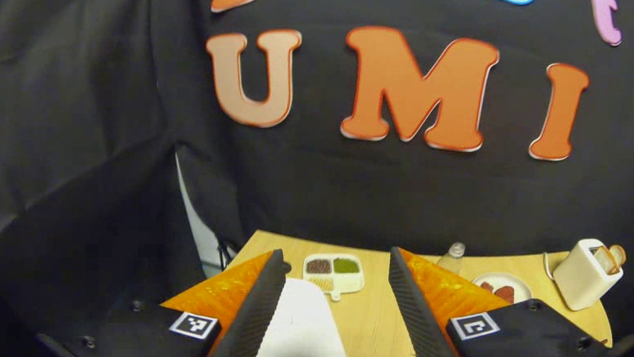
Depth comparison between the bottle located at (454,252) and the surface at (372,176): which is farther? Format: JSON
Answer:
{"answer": "surface at (372,176)"}
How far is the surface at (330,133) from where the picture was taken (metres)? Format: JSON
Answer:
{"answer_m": 0.667}
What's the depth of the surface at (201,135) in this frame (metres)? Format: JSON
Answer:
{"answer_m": 0.892}
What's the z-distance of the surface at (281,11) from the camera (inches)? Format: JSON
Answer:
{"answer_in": 21.7}
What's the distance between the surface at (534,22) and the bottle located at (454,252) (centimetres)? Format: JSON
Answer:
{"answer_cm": 62.3}
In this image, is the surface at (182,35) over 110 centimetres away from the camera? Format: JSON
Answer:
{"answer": false}
